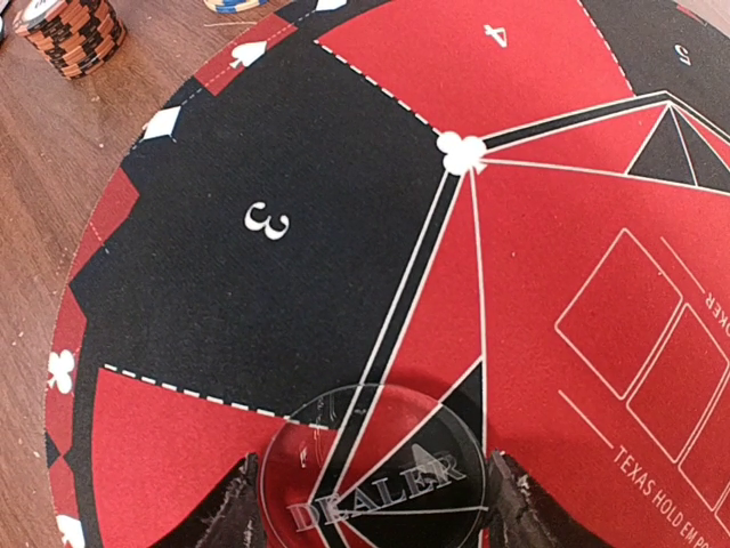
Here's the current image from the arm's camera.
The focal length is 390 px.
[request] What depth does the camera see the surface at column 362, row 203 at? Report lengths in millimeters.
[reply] Around 112 millimeters.
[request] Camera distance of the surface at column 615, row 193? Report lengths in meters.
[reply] The depth is 0.114 meters.
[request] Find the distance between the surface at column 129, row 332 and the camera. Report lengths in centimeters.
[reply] It's 10.3 centimeters away.
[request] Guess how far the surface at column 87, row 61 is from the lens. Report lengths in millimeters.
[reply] 124 millimeters.
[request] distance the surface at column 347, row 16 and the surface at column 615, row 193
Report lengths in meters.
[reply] Approximately 0.121 meters.
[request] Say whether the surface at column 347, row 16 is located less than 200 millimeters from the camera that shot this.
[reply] yep
